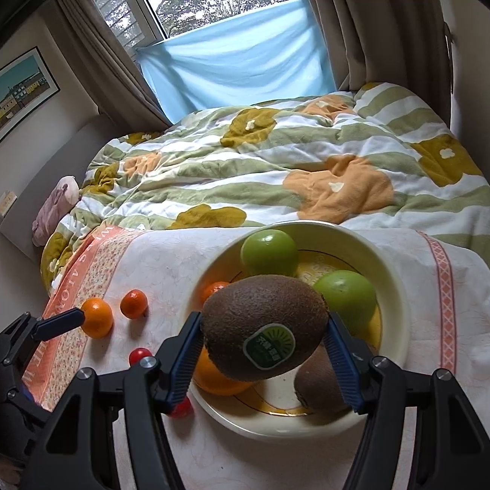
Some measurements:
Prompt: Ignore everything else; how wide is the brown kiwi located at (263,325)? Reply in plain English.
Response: Approximately 0.057 meters.

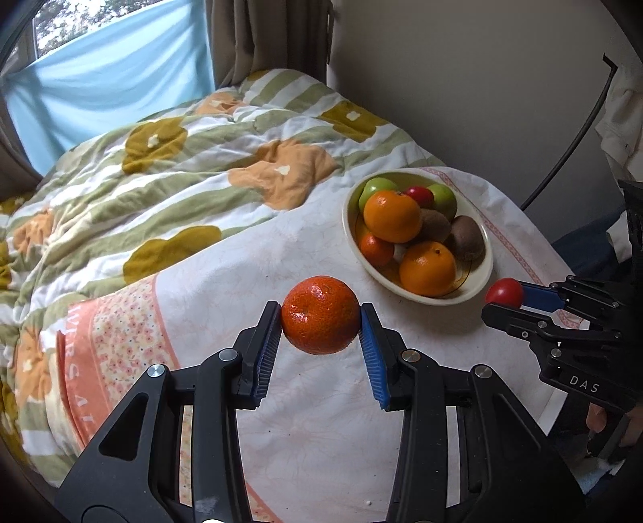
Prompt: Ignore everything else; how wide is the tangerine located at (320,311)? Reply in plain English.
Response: Approximately 0.036 meters.

